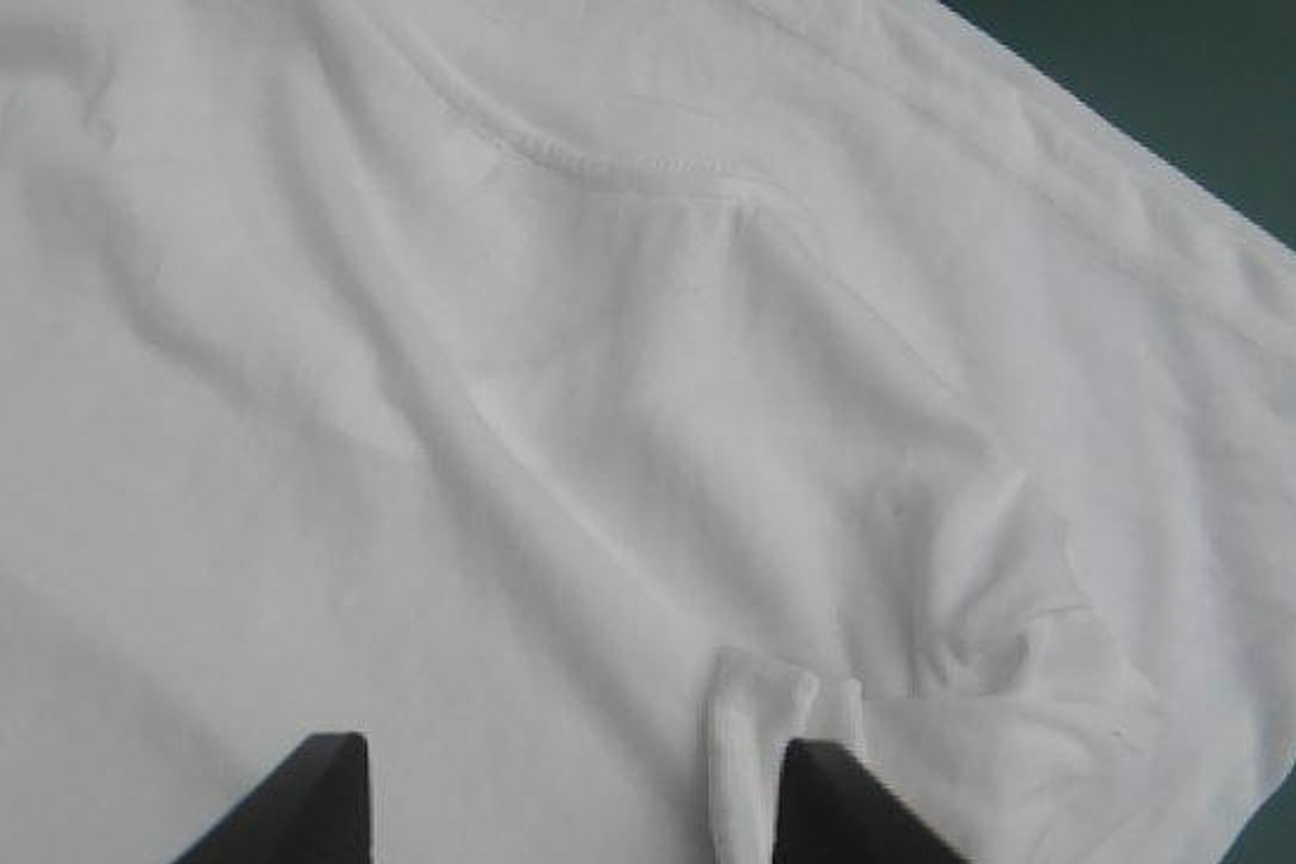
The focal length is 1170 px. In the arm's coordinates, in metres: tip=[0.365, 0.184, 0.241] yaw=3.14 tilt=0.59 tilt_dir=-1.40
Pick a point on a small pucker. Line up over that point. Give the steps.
Small pucker: at (941, 642)
Going straight down, the gripper lands at: (633, 793)
Offset right in the picture ≈ 0.068 m
Offset up in the picture ≈ 0.034 m
Picture right, in the arm's axes = (cos(yaw), sin(yaw)) = (cos(3.14), sin(3.14)) = (-1.000, 0.002)
Picture up, in the arm's axes = (-sin(yaw), cos(yaw)) = (-0.002, -1.000)
Move = offset right × picture right + offset up × picture up = 0.068 × (-1.000, 0.002) + 0.034 × (-0.002, -1.000) = (-0.068, -0.034) m
Goal = tip + move = (0.365, 0.184) + (-0.068, -0.034) = (0.297, 0.150) m
Length of the move = √((-0.068)² + (-0.034)²) = 0.076 m
Lined up to begin with (within 0.02 m)? 0.076 ≥ 0.02, so no
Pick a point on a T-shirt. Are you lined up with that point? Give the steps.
T-shirt: at (399, 356)
Going straight down, the gripper lands at: (633, 793)
Offset right in the picture ≈ -0.063 m
Offset up in the picture ≈ 0.110 m
Picture right, in the arm's axes = (cos(yaw), sin(yaw)) = (cos(3.14), sin(3.14)) = (-1.000, 0.002)
Picture up, in the arm's axes = (-sin(yaw), cos(yaw)) = (-0.002, -1.000)
Move = offset right × picture right + offset up × picture up = -0.063 × (-1.000, 0.002) + 0.110 × (-0.002, -1.000) = (0.063, -0.110) m
Goal = tip + move = (0.365, 0.184) + (0.063, -0.110) = (0.428, 0.074) m
Length of the move = √(0.063² + (-0.110)²) = 0.127 m
Lined up (within 0.02 m)? 0.127 ≥ 0.02, so no
